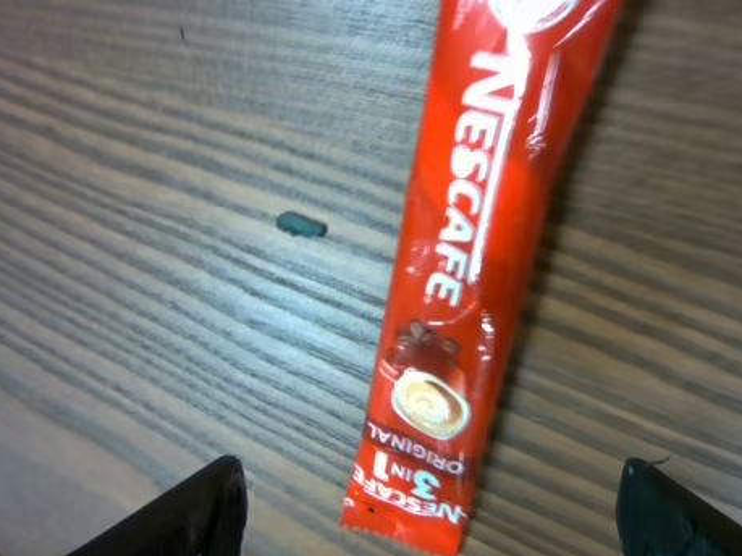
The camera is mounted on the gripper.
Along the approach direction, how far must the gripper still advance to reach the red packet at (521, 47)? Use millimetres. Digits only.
23
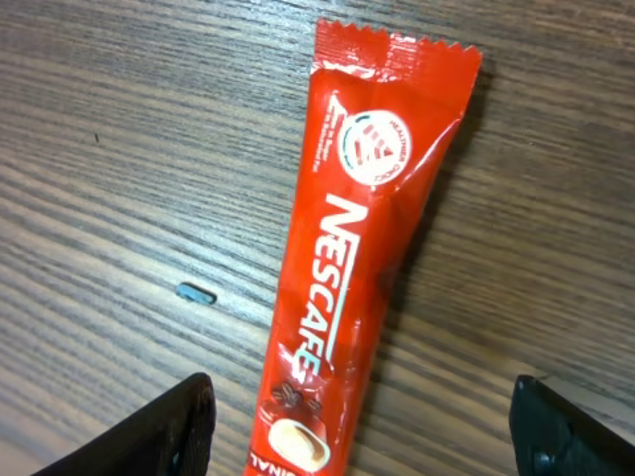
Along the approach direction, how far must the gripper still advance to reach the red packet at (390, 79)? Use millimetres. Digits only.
18
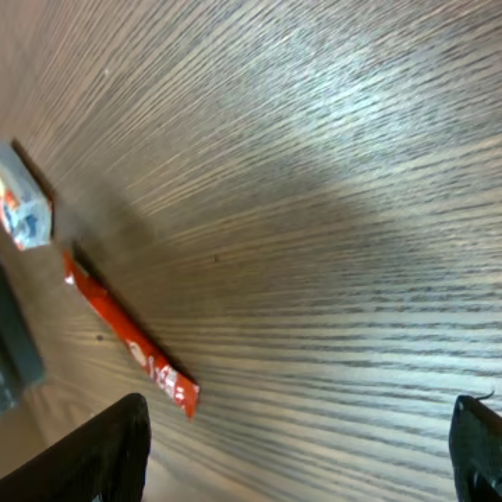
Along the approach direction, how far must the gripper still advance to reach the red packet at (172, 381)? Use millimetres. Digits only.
152
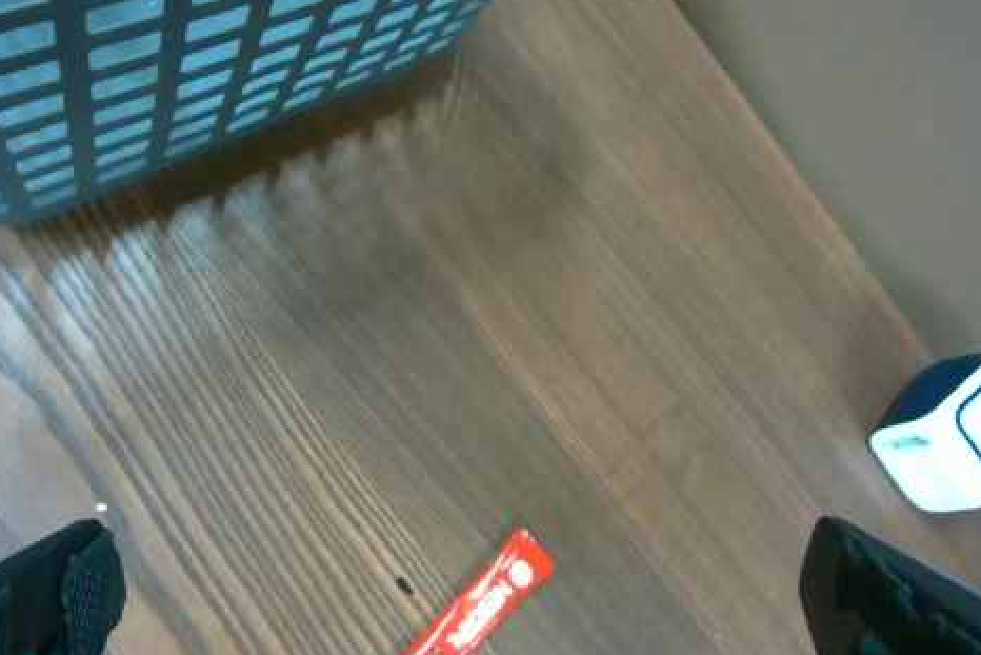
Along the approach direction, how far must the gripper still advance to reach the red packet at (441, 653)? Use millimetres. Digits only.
192
